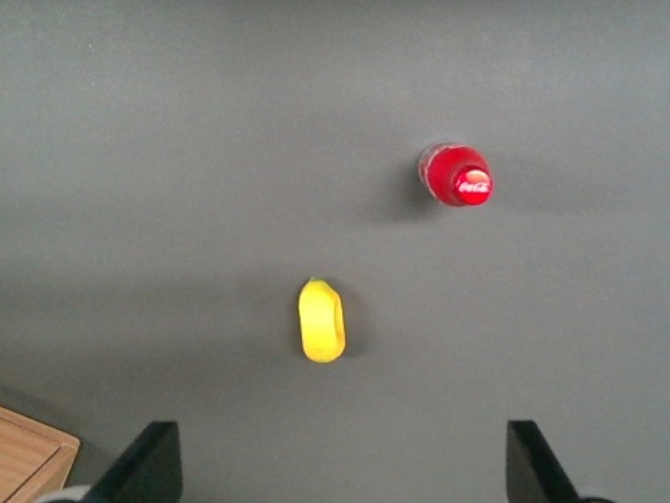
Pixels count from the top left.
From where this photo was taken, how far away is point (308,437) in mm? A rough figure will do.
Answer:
646 mm
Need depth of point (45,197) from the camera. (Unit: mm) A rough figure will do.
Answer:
590 mm
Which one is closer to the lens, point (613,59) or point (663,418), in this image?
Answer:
point (613,59)
